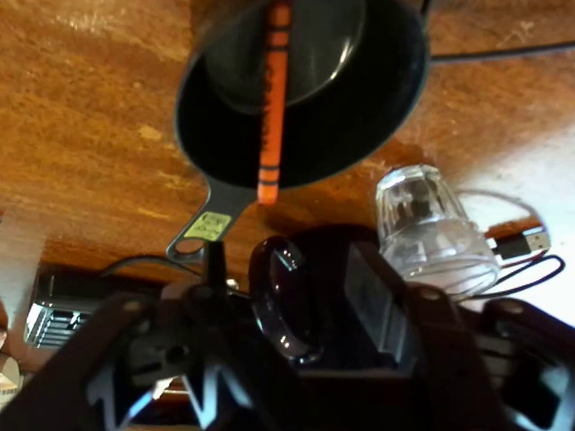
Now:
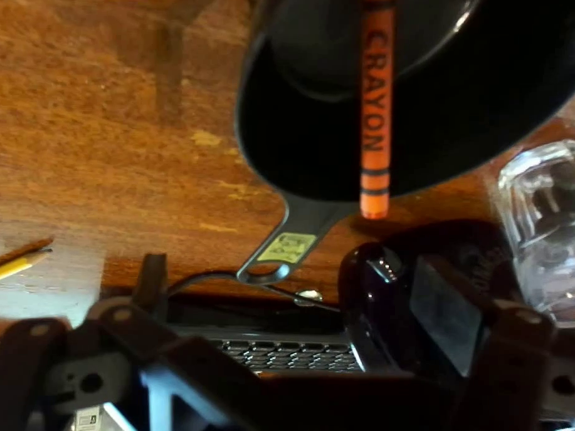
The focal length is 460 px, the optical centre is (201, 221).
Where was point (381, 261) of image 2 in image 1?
[285, 251]
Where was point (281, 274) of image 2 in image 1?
[202, 253]
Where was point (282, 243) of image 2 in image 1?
[204, 221]
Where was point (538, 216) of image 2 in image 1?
[397, 218]
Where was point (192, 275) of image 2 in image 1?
[126, 258]
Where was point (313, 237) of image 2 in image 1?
[229, 218]
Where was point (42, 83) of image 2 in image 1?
[20, 71]
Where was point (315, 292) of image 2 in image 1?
[233, 281]
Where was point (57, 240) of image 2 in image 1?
[7, 213]
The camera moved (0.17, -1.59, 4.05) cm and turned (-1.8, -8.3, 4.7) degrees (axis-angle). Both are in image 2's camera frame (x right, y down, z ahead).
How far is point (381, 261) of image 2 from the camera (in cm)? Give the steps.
Same point in image 1: (285, 251)
Lens distortion: small
With the camera's turn undone = (285, 251) rotated by (1.8, 8.3, -4.7) degrees = (358, 227)
Disparity in y = 227 - 261 = -34 px
Pixels from centre = 227 - 221 = 6 px
Depth = (focal length × move down - pixels from centre × move ahead) / disparity = (460 × (-1.59) - 6 × 4.05) / (-34) = (-731.4 - 24.3) / (-34) = -755.7 / (-34) = 22.2 cm
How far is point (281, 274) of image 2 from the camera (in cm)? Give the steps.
Same point in image 1: (202, 253)
Lens distortion: small
With the camera's turn undone = (202, 253) rotated by (1.8, 8.3, -4.7) degrees = (271, 236)
Disparity in y = 236 - 274 = -38 px
Pixels from centre = 236 - 221 = 15 px
Depth = (focal length × move down - pixels from centre × move ahead) / disparity = (460 × (-1.59) - 15 × 4.05) / (-38) = (-731.4 - 60.75) / (-38) = -792.15 / (-38) = 20.8 cm
